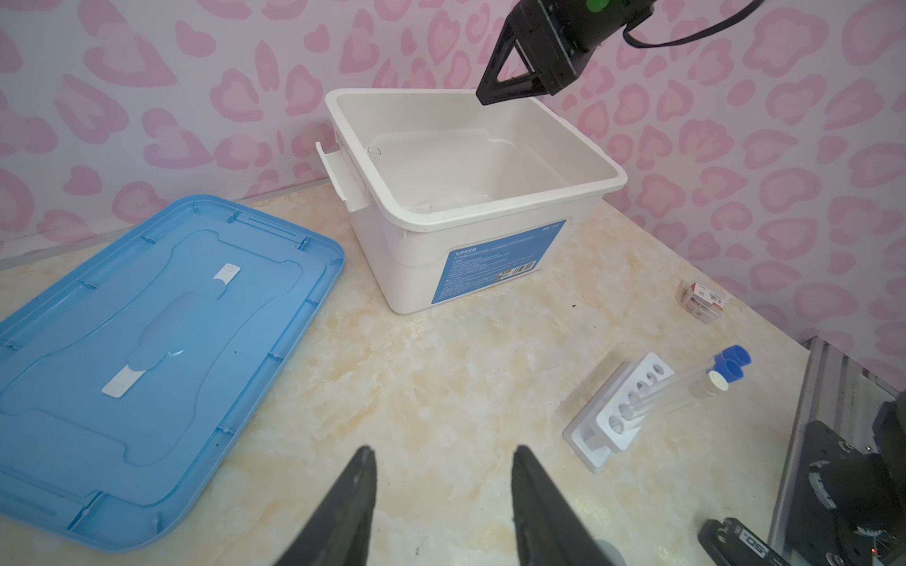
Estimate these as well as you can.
In a left-right flipped copy of this image, is the blue lid @ (146, 343) to the right or left of the gripper?
Options: left | right
right
Which side of the blue lid @ (146, 343) would you tap to send it away from the middle of the picture, left or right?
Options: left | right
right
